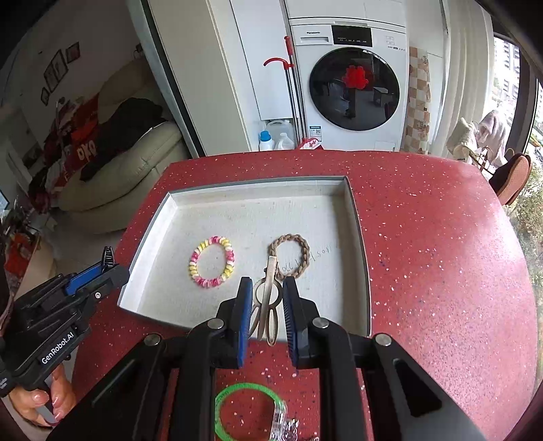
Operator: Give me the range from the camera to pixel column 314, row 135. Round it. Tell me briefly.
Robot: 110cm or so.
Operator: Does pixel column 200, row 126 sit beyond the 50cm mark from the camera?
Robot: Yep.
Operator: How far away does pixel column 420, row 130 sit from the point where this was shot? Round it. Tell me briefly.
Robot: Around 88cm.
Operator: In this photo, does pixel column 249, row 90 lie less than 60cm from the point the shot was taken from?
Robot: Nope.
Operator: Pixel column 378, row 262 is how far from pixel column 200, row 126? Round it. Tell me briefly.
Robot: 98cm
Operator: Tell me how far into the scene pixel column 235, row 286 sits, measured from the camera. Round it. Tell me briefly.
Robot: Depth: 23cm.
